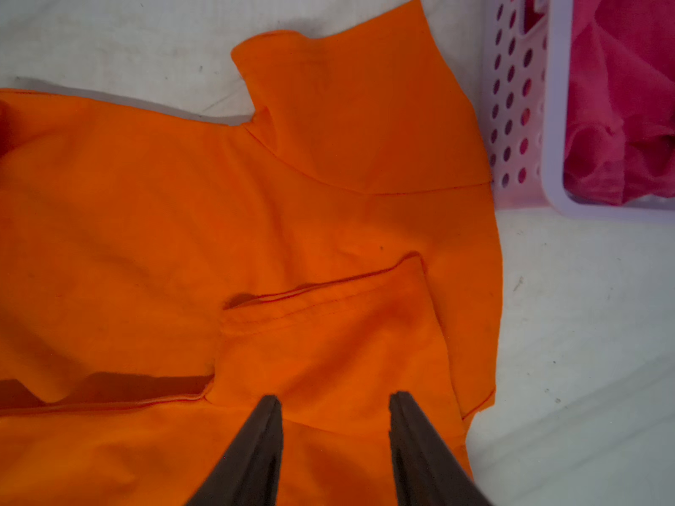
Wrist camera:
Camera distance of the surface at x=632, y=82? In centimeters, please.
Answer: 17.9
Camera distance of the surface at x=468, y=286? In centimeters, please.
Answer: 18.8
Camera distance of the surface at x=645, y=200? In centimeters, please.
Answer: 19.8
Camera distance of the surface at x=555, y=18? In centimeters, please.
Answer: 12.3
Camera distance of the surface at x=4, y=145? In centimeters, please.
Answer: 18.4
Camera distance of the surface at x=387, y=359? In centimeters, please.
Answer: 19.9
